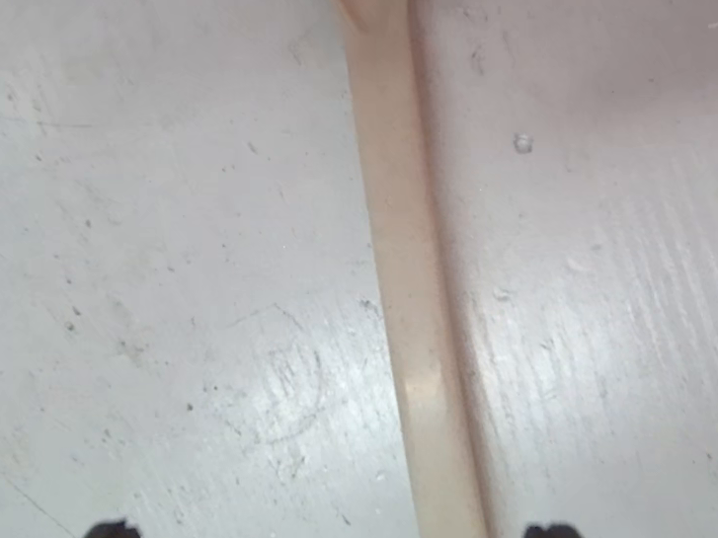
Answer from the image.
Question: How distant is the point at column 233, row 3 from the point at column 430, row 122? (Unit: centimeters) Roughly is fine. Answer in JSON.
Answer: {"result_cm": 6}

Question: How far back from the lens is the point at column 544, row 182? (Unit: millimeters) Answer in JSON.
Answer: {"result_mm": 164}

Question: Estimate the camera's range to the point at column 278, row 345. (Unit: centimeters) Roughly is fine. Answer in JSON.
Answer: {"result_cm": 20}

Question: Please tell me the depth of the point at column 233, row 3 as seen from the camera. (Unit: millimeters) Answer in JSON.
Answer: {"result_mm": 166}

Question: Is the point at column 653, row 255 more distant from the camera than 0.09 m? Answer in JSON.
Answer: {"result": true}

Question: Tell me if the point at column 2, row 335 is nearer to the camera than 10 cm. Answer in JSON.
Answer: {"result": false}

